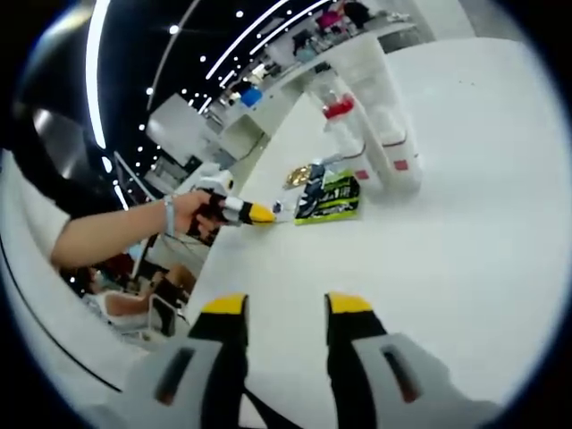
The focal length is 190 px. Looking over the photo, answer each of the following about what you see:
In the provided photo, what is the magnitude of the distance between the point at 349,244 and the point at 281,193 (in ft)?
0.74

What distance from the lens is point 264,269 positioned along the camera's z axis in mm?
307

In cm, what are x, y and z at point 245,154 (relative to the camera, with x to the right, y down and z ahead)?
(-83.5, -115.5, 353.6)

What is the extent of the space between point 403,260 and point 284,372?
7.54 inches

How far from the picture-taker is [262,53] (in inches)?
145.49

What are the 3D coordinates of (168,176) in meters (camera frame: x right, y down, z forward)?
(-3.128, -0.942, 4.154)

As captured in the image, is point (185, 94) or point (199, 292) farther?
point (185, 94)

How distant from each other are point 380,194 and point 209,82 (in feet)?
17.60

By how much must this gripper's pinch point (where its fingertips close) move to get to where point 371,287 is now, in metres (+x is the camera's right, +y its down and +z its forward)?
(0.078, 0.025, 0.046)

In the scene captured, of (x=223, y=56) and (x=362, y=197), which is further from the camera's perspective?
(x=223, y=56)

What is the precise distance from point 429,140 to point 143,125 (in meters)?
5.01

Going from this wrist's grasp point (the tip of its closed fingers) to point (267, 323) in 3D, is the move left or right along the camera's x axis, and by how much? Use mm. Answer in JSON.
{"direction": "left", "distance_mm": 39}

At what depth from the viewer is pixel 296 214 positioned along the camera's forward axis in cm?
33.1

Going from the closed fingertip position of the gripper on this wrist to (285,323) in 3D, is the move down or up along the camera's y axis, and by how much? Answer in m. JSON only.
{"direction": "down", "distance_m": 0.091}

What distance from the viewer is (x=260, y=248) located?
0.35 metres

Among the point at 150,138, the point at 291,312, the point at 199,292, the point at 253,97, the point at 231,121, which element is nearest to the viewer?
the point at 291,312

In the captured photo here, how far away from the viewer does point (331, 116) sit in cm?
19.0

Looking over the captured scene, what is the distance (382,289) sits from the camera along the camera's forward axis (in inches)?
6.49

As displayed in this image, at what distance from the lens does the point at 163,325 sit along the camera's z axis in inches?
43.34

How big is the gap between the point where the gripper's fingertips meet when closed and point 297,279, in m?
0.13

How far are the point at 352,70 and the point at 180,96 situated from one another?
5.16 meters

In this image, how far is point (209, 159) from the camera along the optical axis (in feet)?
12.34

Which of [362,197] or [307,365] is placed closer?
[307,365]

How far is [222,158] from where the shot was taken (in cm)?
386.6

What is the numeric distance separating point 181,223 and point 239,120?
136.59 inches

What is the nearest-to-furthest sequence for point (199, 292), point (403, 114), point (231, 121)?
point (403, 114)
point (199, 292)
point (231, 121)

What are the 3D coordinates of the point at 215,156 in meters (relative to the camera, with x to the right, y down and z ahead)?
(-1.582, -1.227, 3.807)
